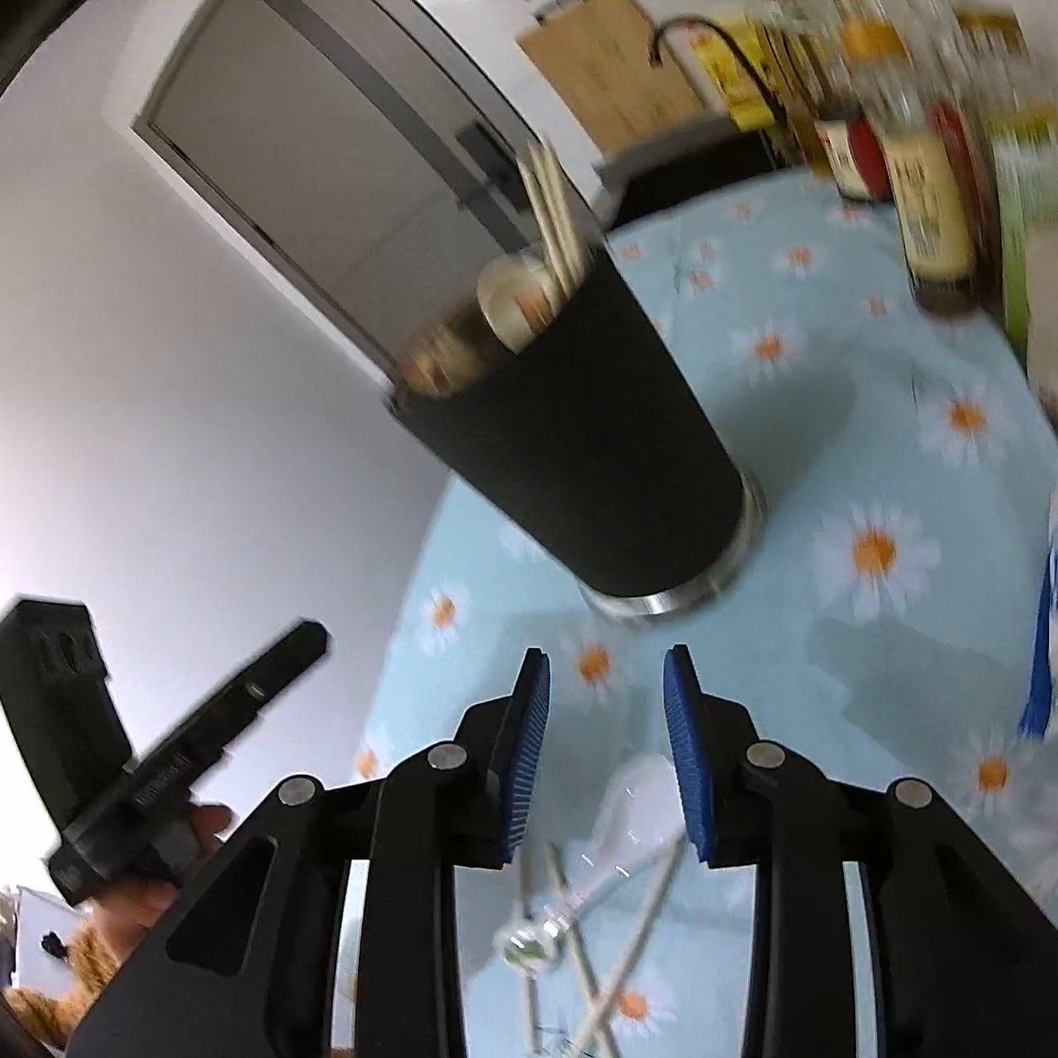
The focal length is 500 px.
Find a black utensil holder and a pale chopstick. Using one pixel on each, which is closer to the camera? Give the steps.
Black utensil holder: at (588, 439), depth: about 17.3 cm
Pale chopstick: at (551, 850), depth: about 21.2 cm
Depths: 17.3 < 21.2
Closer to the camera: black utensil holder
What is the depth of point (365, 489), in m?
1.509
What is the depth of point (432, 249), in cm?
115.2
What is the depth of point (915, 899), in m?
0.044
